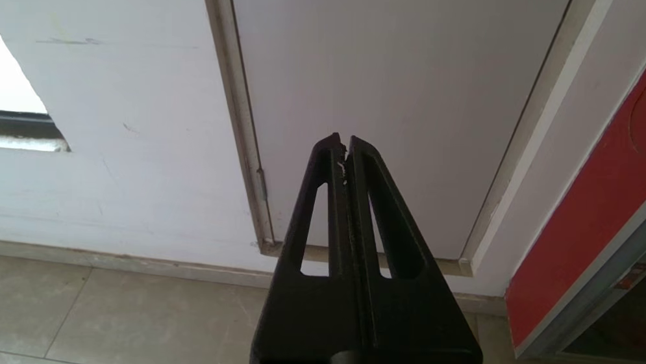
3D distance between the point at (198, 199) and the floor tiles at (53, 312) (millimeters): 655
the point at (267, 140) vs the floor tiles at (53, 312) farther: floor tiles at (53, 312)
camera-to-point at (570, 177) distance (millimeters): 826
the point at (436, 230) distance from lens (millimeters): 1061
